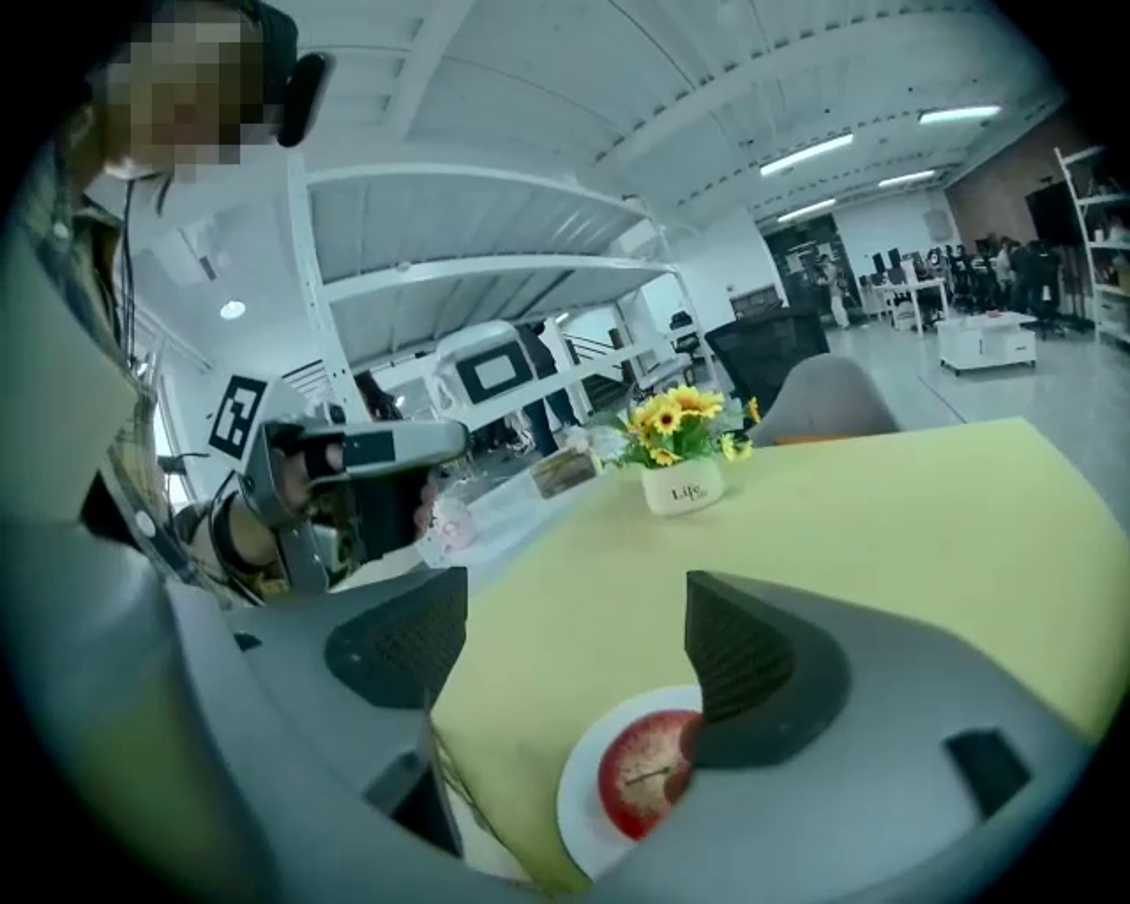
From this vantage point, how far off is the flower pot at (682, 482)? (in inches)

I'd say 14 in.

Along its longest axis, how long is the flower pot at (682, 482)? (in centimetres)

I make the flower pot at (682, 482) about 12 cm.

